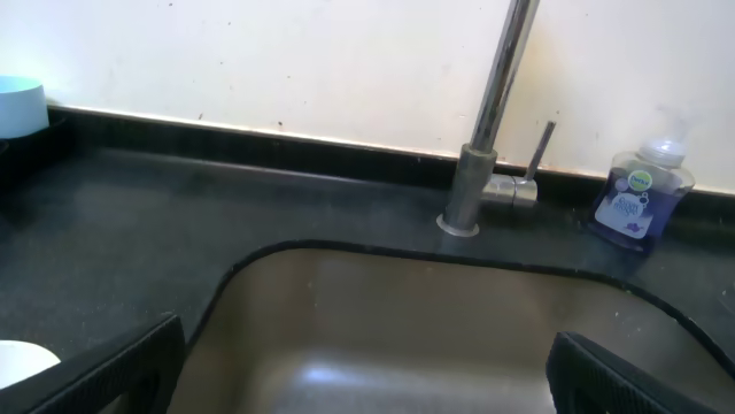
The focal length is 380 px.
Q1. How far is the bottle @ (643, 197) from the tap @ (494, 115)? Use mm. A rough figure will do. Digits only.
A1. 202

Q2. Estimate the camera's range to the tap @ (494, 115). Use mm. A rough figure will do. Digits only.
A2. 350

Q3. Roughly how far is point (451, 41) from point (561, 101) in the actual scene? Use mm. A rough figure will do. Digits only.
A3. 152

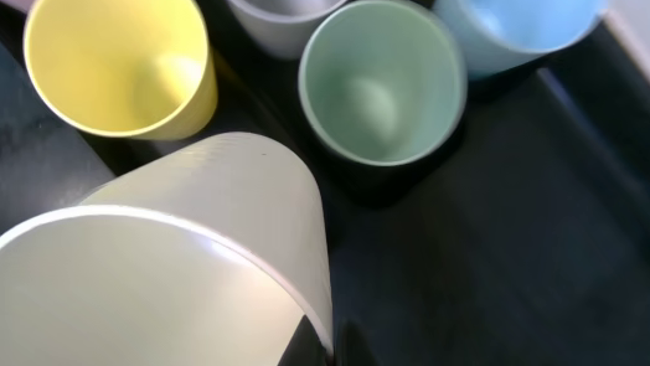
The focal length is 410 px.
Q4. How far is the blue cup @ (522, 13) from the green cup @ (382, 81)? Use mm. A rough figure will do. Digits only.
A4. 83

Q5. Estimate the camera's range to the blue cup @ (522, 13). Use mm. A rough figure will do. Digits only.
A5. 219

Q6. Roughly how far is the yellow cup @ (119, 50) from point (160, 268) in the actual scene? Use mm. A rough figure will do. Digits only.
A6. 156

